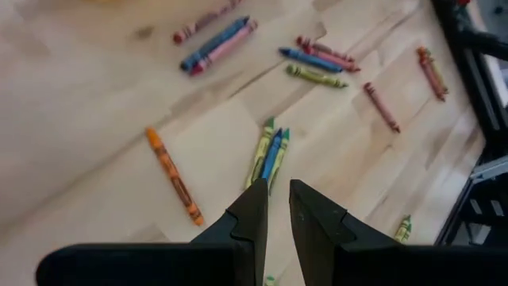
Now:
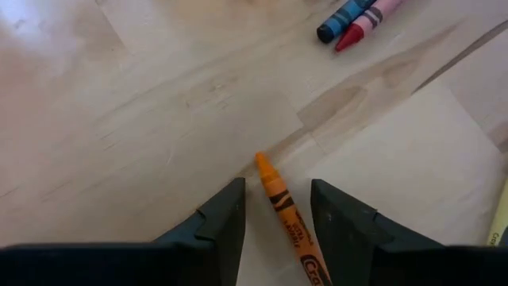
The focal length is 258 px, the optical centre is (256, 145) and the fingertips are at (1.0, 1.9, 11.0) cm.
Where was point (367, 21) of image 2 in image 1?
[204, 62]
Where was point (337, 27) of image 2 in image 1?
[190, 63]
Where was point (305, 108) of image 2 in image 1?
[174, 104]
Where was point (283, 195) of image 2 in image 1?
[161, 148]
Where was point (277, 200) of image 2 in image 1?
[158, 150]
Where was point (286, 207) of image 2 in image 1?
[164, 154]
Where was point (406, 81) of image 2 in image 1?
[222, 94]
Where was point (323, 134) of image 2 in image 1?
[182, 118]
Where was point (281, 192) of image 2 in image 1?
[160, 146]
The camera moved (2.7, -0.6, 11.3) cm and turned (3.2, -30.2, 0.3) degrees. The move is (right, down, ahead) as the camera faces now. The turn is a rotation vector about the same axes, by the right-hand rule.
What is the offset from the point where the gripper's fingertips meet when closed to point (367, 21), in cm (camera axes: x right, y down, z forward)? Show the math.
Match in image 1: (204, 62)
Lens distortion: small
With the camera's turn undone = (204, 62) rotated by (-3.2, 30.2, -0.3) degrees = (343, 75)
Shift in y = 75 - 21 = 54 px
Pixels from centre = 75 - 145 = -70 px
Depth = (focal length · move down - pixels from centre · move ahead) / shift = (258 · (-0.6) - (-70) · 11.3) / 54 = (-154.8 - (-791)) / 54 = 636.2 / 54 = 11.8 cm
Right of the camera = (x - centre x) · depth / focal length = (367 - 256) · 11.8 / 258 = 5.1 cm
Down from the camera = (y - centre y) · depth / focal length = (21 - 145) · 11.8 / 258 = -5.7 cm
From the fingertips = (right, down, depth) - fingertips = (5.1, -5.7, 11.8) - (1.0, 1.9, 11.0) = (4.1, -7.6, 0.8) cm
Is that point where the fingertips would close? no
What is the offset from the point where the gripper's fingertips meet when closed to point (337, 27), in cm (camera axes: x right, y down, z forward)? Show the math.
Match in image 1: (190, 63)
Lens distortion: small
With the camera's turn undone = (190, 63) rotated by (-3.2, 30.2, -0.3) degrees = (329, 78)
Shift in y = 78 - 27 = 51 px
Pixels from centre = 78 - 145 = -67 px
Depth = (focal length · move down - pixels from centre · move ahead) / shift = (258 · (-0.6) - (-67) · 11.3) / 51 = (-154.8 - (-757.1)) / 51 = 602.3 / 51 = 11.8 cm
Right of the camera = (x - centre x) · depth / focal length = (337 - 256) · 11.8 / 258 = 3.7 cm
Down from the camera = (y - centre y) · depth / focal length = (27 - 145) · 11.8 / 258 = -5.4 cm
From the fingertips = (right, down, depth) - fingertips = (3.7, -5.4, 11.8) - (1.0, 1.9, 11.0) = (2.7, -7.3, 0.8) cm
Is that point where the fingertips would close? no
